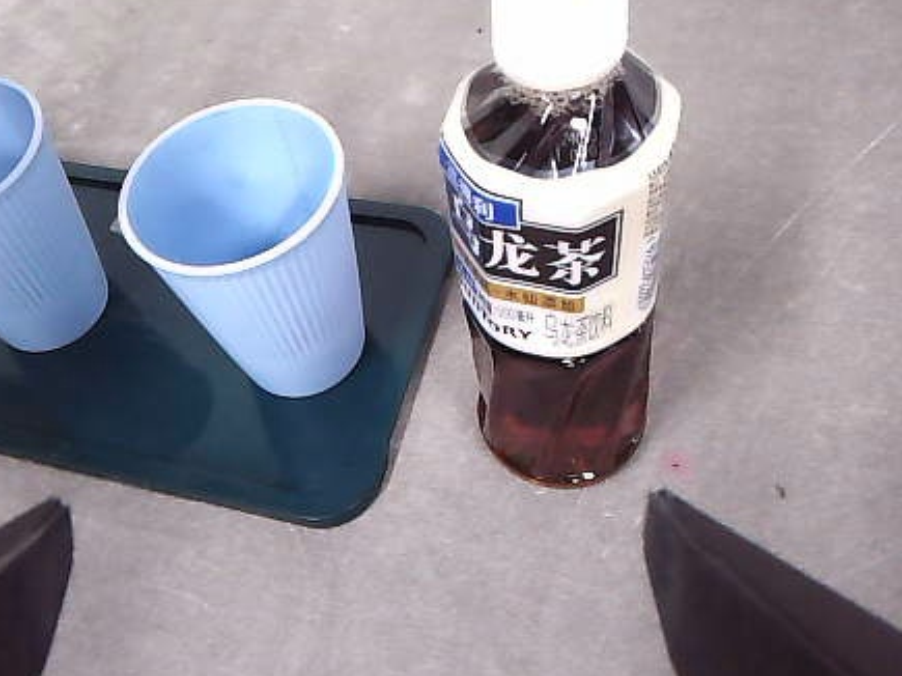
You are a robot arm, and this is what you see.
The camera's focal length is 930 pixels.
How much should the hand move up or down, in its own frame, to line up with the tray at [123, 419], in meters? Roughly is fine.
down 0.12 m
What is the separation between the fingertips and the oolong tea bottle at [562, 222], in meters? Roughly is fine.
approximately 0.13 m
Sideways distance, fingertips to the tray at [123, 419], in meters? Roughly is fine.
left 0.10 m
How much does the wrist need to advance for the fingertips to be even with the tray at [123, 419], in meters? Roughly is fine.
approximately 0.26 m
